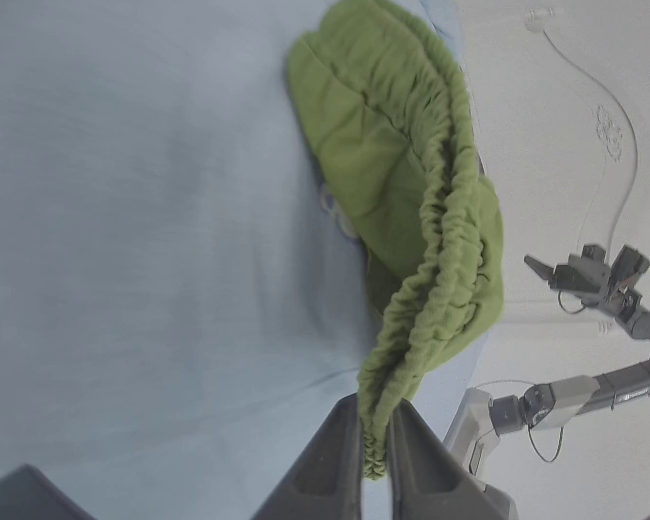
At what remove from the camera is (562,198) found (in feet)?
2.025

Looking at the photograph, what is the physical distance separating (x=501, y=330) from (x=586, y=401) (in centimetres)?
47.6

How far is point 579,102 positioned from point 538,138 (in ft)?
0.804

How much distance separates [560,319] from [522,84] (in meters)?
0.940

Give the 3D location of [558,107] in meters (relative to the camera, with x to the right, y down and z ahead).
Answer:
(0.842, -0.597, 0.601)

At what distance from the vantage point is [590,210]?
551 mm

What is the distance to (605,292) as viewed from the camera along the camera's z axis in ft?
0.767

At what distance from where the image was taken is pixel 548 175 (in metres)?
0.647

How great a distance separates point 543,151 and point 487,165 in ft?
0.727

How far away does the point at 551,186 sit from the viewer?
64.3 cm

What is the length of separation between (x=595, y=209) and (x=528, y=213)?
0.249 metres

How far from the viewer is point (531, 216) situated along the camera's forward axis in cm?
69.4

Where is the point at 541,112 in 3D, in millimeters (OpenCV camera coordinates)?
(787, -578, 648)

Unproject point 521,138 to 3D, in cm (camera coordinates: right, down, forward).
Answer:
(71.4, -47.4, 70.8)

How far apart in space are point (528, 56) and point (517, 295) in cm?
101.9

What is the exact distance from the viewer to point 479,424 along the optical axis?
1.254 ft

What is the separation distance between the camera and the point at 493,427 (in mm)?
377

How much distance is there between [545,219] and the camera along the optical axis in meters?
0.660
